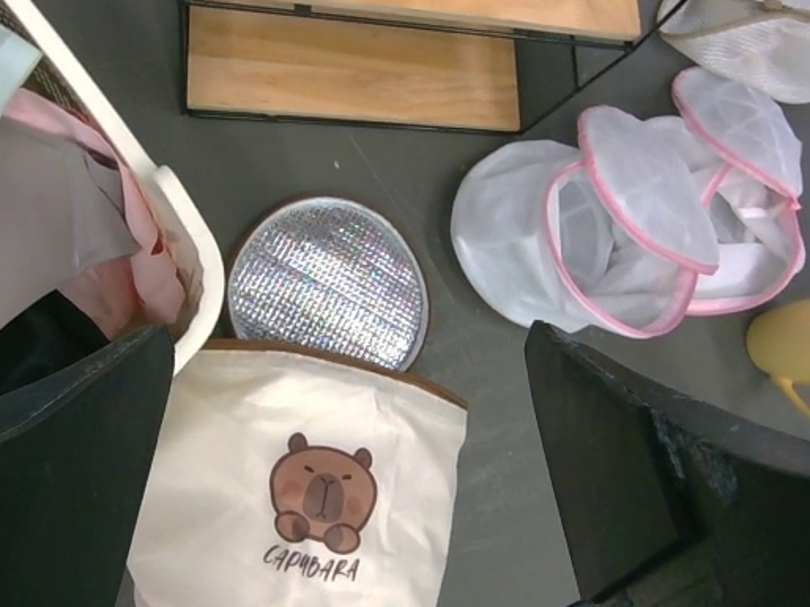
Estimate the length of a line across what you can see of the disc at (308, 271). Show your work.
True size ~ 15.6 cm
Endpoints: (236, 257), (426, 296)
Apparent size = sqrt((426 - 236)**2 + (296 - 257)**2) = 194 px
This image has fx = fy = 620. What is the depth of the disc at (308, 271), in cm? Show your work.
Depth = focal length * true size / apparent size = 620 * 15.6 / 194 = 49.9 cm
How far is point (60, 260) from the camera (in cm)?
33.4
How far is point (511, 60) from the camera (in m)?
0.552
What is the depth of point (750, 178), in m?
0.555
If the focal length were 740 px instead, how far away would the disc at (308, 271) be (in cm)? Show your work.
Depth = focal length * true size / apparent size = 740 * 15.6 / 194 = 59.5 cm
